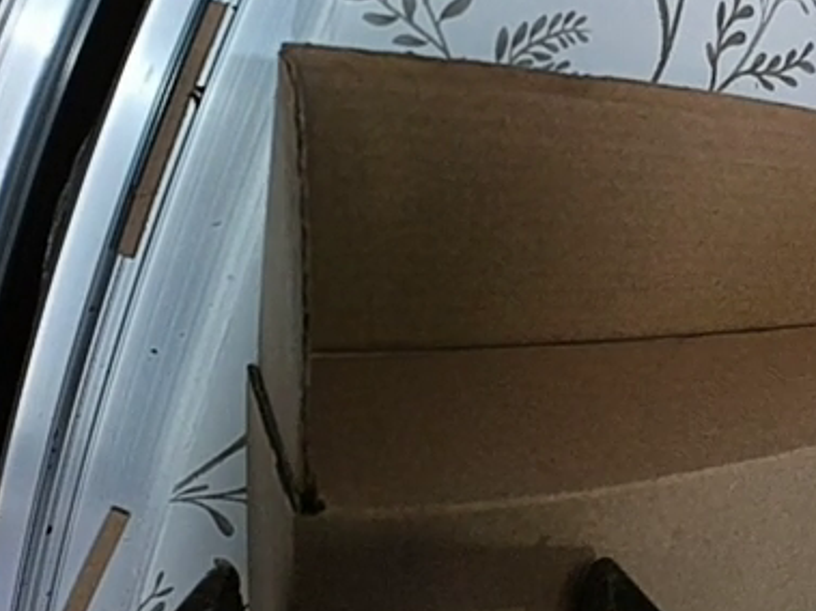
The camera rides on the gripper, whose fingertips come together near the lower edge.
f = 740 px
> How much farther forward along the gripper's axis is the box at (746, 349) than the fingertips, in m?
0.061 m.
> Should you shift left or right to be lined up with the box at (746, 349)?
Right.
